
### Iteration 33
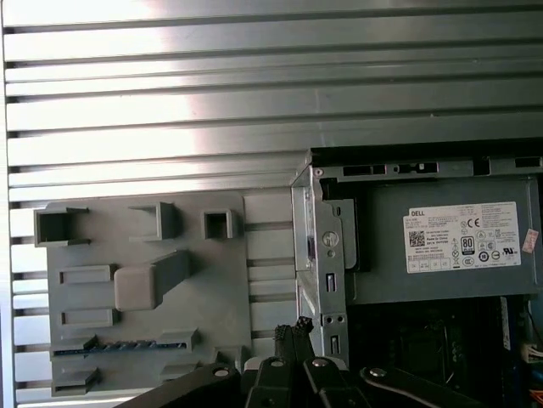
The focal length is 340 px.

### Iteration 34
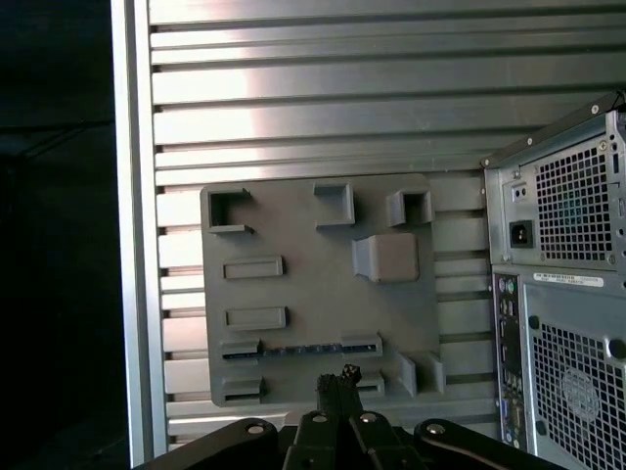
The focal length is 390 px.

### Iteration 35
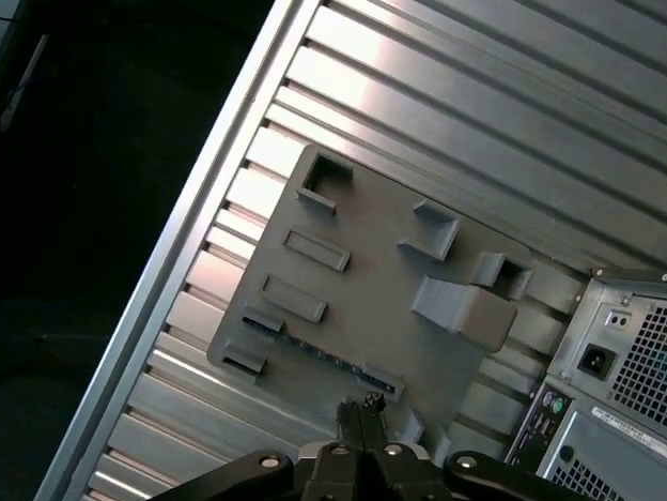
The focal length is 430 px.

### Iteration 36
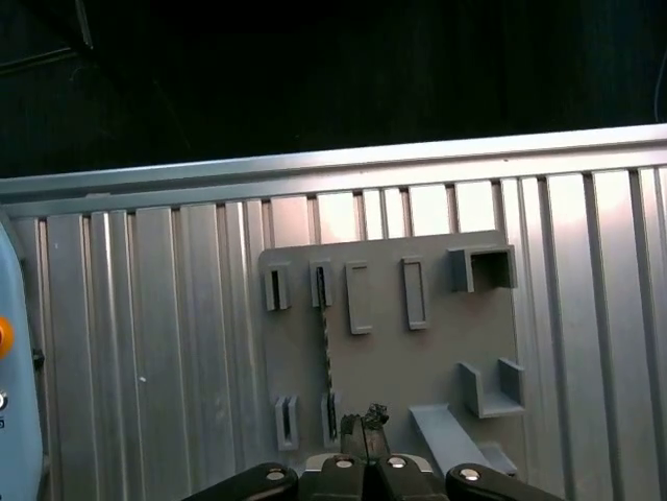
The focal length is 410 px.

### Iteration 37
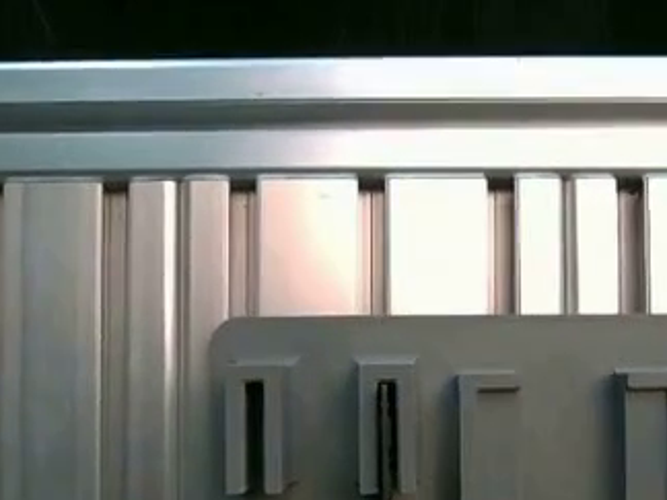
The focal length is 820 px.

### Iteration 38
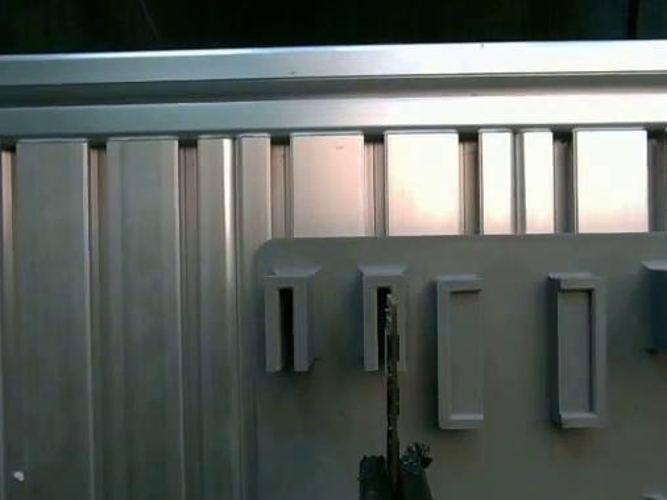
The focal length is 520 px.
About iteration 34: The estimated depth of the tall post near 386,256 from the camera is 22.9 centimeters.
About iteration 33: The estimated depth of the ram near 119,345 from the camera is 35.7 centimeters.
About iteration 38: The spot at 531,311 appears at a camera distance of 21.0 centimeters.
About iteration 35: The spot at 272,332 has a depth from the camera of 34.1 centimeters.
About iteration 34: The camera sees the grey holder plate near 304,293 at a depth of 36.6 centimeters.
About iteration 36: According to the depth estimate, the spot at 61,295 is 35.5 centimeters from the camera.
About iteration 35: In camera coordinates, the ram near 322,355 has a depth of 35.1 centimeters.
